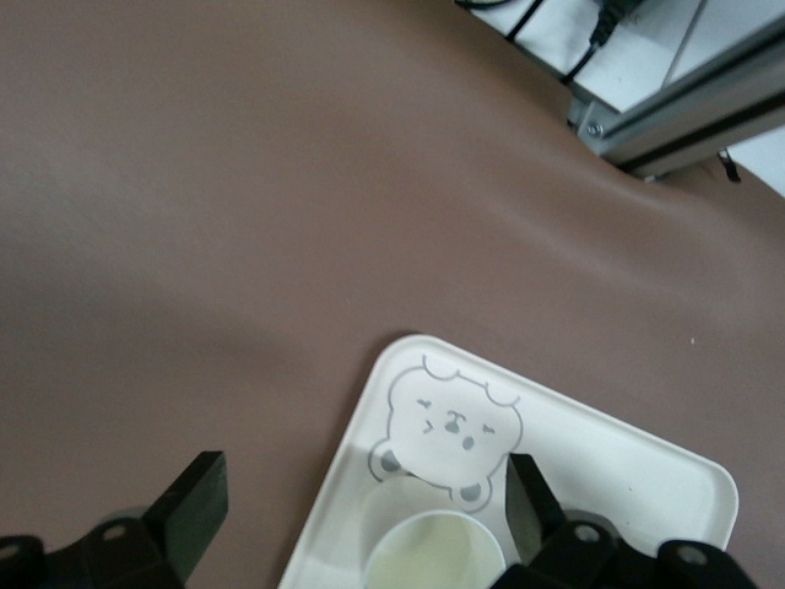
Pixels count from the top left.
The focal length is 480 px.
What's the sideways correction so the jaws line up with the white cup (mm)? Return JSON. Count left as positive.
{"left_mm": -27}
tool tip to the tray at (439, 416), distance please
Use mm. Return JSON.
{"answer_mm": 167}
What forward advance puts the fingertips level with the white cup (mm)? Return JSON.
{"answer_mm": 143}
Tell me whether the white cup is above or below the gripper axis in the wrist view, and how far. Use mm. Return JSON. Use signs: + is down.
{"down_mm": 114}
